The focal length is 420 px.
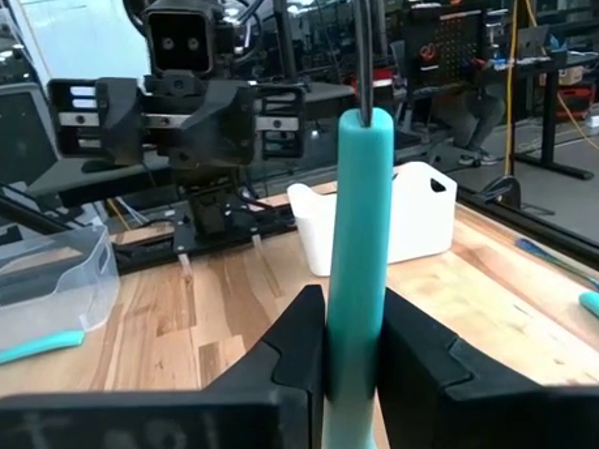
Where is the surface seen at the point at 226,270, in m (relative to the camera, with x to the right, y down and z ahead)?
(-0.097, 0.062, 0.568)

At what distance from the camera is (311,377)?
0.06 metres

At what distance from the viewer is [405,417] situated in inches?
2.87

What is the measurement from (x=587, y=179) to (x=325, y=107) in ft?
8.16

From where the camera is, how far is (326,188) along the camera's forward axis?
0.78 m

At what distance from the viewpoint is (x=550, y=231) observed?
482 millimetres

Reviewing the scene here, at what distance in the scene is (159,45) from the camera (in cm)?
31.7

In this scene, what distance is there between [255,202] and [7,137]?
1510 mm

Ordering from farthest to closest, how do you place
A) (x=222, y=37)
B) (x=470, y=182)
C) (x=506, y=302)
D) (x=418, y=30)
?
(x=470, y=182), (x=418, y=30), (x=506, y=302), (x=222, y=37)

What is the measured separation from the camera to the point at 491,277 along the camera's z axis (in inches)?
17.51

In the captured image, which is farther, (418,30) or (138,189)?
(418,30)

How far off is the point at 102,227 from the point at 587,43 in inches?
199.40

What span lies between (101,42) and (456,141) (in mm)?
2576

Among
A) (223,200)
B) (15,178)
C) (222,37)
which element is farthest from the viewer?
(15,178)

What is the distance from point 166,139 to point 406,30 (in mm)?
2024

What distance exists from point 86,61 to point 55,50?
0.578ft

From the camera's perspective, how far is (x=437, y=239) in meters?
0.50

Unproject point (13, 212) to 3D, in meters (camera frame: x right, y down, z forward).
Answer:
(-0.362, -0.016, 0.541)

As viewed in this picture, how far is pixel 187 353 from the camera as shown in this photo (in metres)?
0.42

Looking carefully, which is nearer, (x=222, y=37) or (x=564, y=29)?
(x=222, y=37)

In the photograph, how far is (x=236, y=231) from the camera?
2.069 ft

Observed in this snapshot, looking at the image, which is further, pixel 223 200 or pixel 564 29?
pixel 564 29

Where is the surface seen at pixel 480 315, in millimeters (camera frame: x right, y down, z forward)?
(171, 85, 392)
